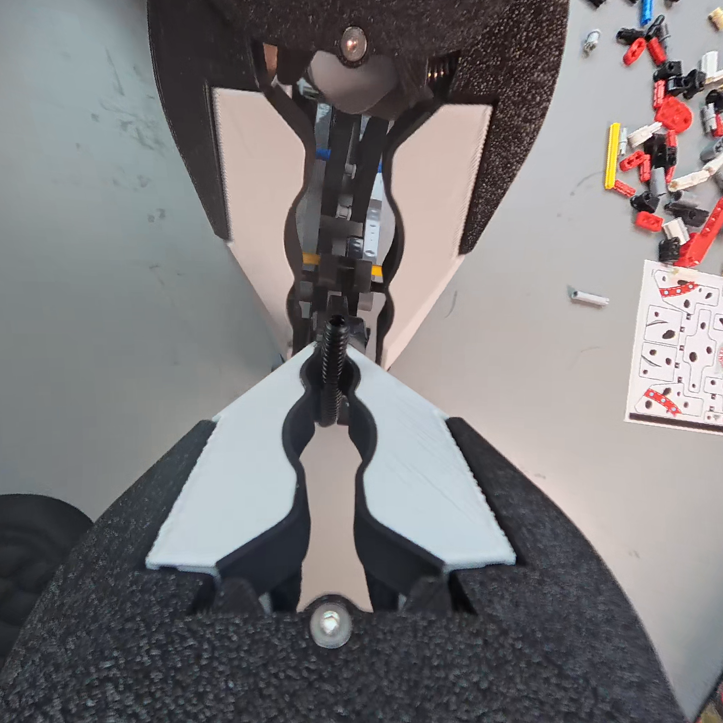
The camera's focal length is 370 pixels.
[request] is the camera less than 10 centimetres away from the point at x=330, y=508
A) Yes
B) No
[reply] B)
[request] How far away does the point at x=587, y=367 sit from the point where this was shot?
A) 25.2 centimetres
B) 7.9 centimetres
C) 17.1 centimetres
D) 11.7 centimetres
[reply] A)
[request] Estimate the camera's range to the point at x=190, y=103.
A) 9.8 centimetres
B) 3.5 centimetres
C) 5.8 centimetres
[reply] A)
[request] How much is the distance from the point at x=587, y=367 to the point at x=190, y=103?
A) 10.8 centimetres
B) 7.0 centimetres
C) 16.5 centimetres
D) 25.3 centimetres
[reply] D)
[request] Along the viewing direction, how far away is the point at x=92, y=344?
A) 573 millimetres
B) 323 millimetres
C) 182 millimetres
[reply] C)
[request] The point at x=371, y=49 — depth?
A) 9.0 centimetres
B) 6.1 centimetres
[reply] A)
